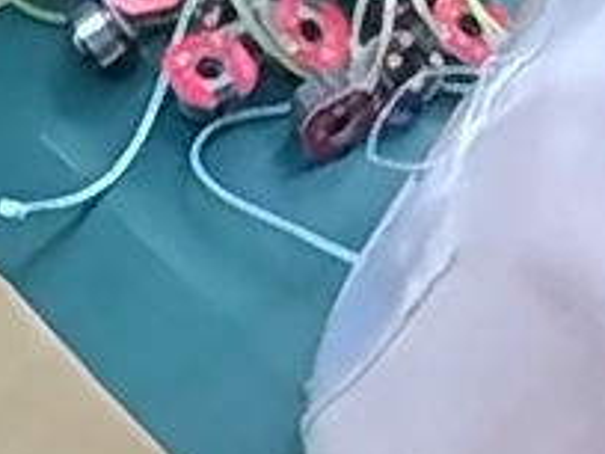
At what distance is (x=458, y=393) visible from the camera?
227 mm

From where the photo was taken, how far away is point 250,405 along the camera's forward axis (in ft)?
1.177

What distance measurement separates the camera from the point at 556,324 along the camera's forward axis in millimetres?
196

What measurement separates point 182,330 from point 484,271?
0.534 ft

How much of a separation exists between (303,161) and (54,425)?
0.465 ft

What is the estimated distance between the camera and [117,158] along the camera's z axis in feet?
1.266

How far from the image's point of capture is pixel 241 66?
0.389 m

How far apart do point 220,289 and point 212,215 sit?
18mm

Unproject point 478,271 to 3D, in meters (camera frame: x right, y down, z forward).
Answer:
(0.022, 0.006, 0.216)

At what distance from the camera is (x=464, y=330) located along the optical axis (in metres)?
0.222

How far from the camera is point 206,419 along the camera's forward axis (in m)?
0.357

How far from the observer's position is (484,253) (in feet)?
0.705

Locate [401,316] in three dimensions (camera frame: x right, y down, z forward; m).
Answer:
(0.014, 0.013, 0.243)

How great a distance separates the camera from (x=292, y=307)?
36.9cm

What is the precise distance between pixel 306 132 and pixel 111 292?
5.9cm

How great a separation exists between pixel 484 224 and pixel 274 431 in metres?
0.150

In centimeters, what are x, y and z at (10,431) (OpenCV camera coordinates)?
(-4.6, 3.2, 26.3)
